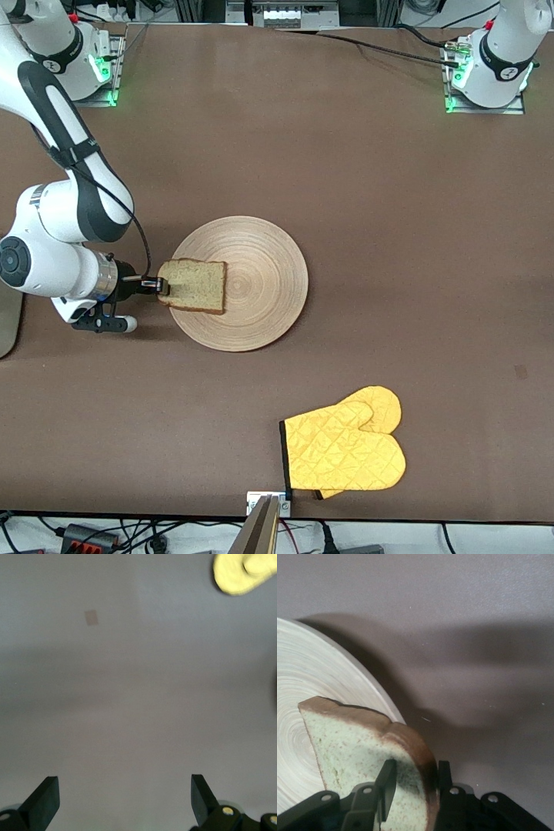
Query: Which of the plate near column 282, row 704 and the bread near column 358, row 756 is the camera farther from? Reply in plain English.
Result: The plate, I'd say.
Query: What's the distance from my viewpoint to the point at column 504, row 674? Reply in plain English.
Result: It's 16.4 cm away.
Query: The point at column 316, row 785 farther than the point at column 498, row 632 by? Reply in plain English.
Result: Depth difference is 11.7 cm.
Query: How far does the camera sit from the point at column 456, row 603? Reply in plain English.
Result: I'd say 16.3 cm.
